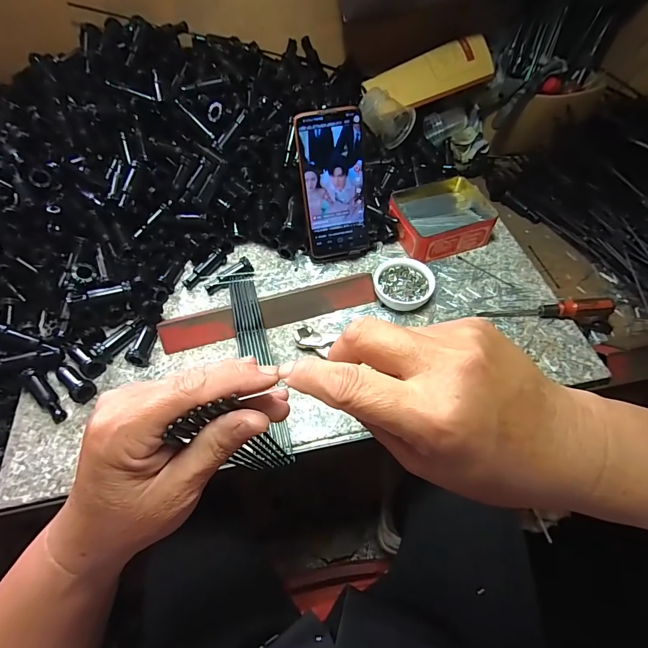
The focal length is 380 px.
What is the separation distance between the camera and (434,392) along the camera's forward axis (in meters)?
0.14

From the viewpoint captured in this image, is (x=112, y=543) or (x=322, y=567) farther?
(x=322, y=567)

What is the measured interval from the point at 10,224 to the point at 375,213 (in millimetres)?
456

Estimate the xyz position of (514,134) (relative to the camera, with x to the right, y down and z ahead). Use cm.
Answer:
(33.6, -33.5, 66.6)

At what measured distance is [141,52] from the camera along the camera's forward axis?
1.750 ft

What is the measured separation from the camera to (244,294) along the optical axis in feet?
1.45

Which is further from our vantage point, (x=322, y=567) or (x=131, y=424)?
(x=322, y=567)

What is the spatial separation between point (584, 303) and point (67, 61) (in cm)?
74.4

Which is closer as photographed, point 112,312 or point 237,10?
point 112,312

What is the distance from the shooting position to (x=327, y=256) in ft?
1.66

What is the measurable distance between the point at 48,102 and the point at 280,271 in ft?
1.25

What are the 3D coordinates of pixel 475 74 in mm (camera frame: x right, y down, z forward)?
(253, -415, 628)

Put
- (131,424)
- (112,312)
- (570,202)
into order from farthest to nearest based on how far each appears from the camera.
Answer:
(570,202), (112,312), (131,424)

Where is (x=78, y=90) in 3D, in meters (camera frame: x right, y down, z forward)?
(-0.331, -0.315, 0.508)

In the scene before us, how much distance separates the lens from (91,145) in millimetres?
506

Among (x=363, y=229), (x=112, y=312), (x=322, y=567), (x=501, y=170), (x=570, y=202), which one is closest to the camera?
(x=112, y=312)

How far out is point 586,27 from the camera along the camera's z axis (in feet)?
2.03

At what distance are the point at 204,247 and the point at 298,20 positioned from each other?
16.18 inches

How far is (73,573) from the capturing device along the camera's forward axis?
178 mm

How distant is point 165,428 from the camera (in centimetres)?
16.5

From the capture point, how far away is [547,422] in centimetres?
15.4

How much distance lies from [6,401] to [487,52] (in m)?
0.84

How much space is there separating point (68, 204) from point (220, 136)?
210mm
